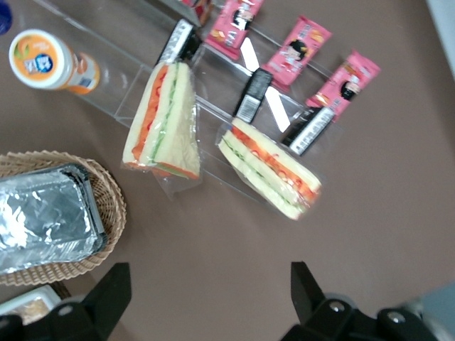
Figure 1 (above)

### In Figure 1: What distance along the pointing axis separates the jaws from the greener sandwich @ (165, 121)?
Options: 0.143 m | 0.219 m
0.143 m

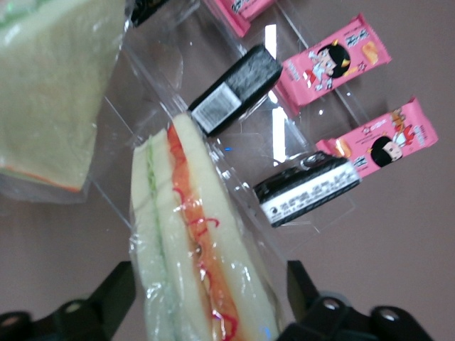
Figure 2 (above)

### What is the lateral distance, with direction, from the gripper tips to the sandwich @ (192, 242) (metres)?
0.007 m left

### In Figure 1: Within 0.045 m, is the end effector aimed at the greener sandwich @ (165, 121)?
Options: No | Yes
No

